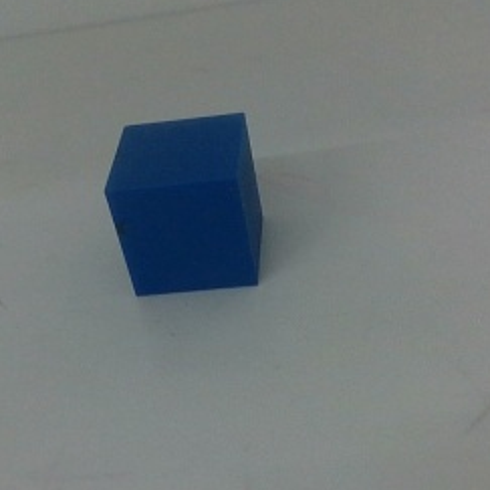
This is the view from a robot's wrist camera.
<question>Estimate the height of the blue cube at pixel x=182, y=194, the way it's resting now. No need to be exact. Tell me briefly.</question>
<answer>It stands 5 cm high.</answer>
